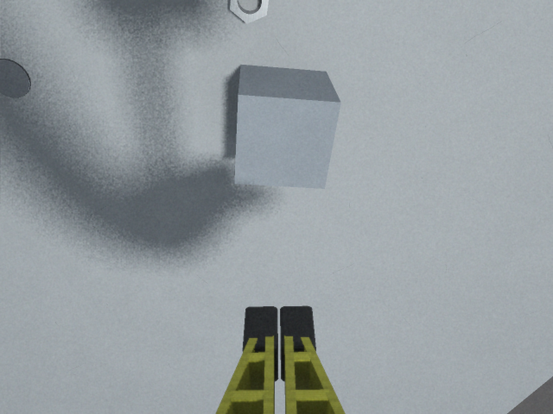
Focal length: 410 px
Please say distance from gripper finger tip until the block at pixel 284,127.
108mm
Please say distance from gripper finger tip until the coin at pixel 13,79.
214mm
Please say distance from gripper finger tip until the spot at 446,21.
196mm
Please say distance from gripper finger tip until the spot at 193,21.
172mm
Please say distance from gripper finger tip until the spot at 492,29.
210mm
